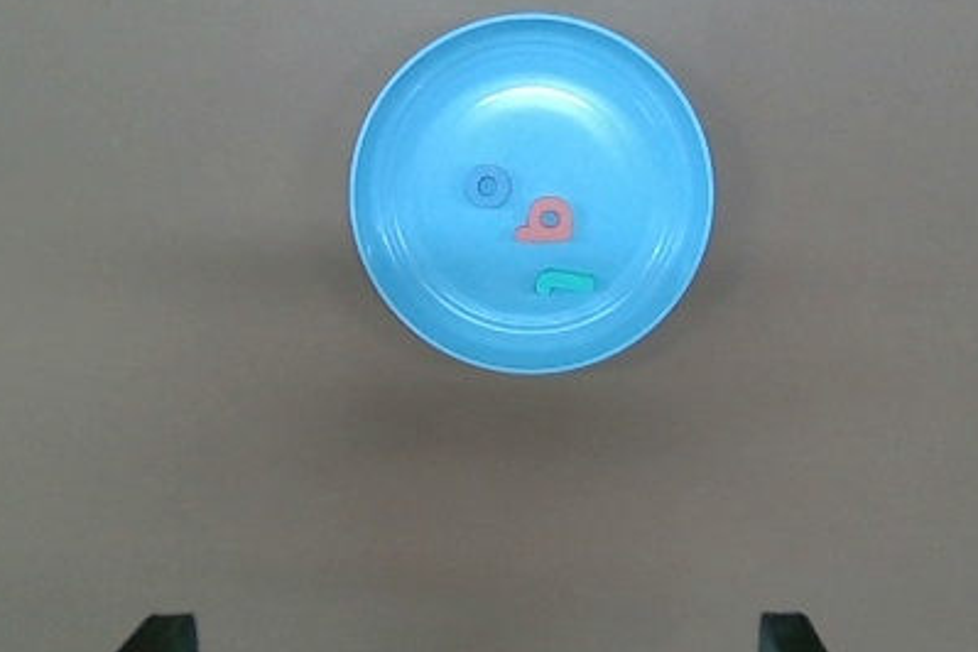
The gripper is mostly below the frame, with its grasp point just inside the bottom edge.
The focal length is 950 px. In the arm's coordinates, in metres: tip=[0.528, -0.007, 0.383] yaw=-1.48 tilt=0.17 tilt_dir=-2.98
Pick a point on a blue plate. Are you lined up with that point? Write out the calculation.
Blue plate: pixel (530, 180)
Spot straight below the gripper: (514, 212)
Gap right in the picture ≈ 0.011 m
Gap up in the picture ≈ 0.018 m
Picture right, in the arm's axes = (cos(yaw), sin(yaw)) = (cos(-1.48), sin(-1.48)) = (0.091, -0.996)
Picture up, in the arm's axes = (-sin(yaw), cos(yaw)) = (0.996, 0.091)
Move = gap right × picture right + gap up × picture up = 0.011 × (0.091, -0.996) + 0.018 × (0.996, 0.091) = (0.019, -0.009) m
Target = tip + move = (0.528, -0.007) + (0.019, -0.009) = (0.547, -0.016) m
Length of the move = √(0.019² + (-0.009)²) = 0.021 m
Lined up (within 0.02 m)? 0.021 ≥ 0.02, so no
